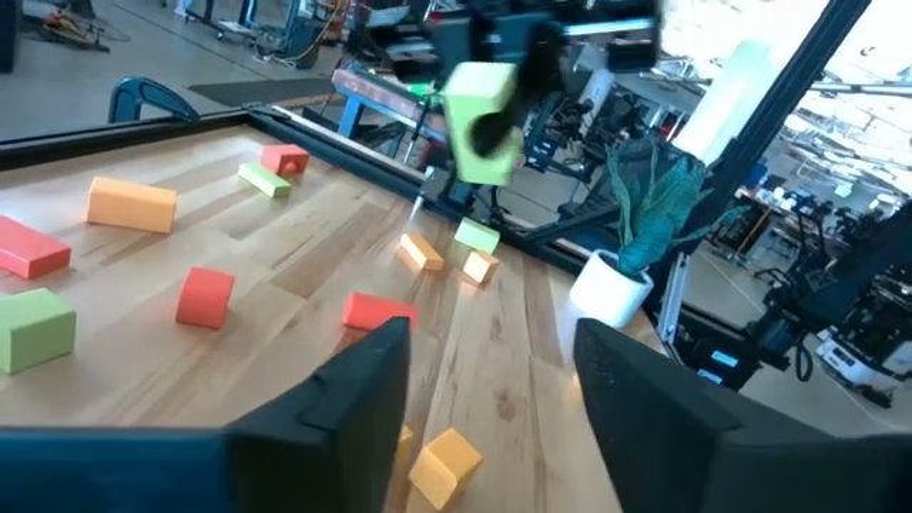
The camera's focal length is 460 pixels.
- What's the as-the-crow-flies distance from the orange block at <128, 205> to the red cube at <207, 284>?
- 127 mm
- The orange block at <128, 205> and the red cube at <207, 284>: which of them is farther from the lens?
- the orange block
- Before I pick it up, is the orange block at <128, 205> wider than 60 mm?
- no
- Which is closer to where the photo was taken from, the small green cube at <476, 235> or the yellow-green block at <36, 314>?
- the yellow-green block
